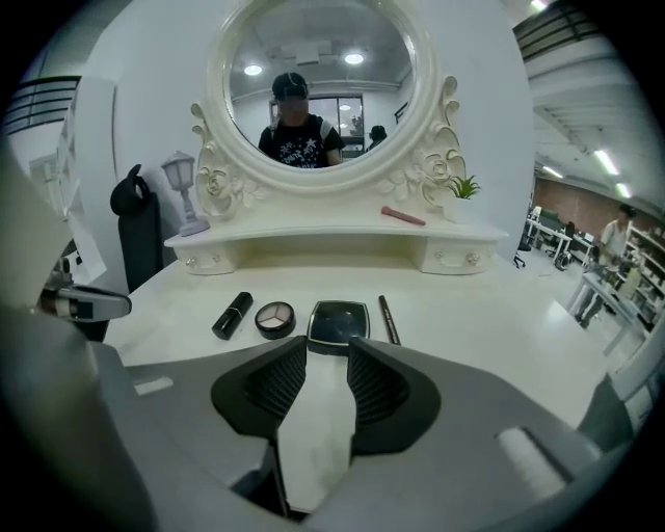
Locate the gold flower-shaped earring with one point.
No gold flower-shaped earring in view
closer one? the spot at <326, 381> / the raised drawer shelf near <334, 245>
spot at <326, 381>
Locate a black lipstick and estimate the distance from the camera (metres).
<233, 315>, 0.178 m
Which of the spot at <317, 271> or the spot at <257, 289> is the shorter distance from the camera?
spot at <257, 289>
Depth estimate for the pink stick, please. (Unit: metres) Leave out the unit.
0.257
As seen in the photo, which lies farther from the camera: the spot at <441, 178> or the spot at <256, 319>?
spot at <441, 178>
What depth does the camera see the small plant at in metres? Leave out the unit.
0.225
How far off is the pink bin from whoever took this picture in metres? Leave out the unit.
Pink bin not found
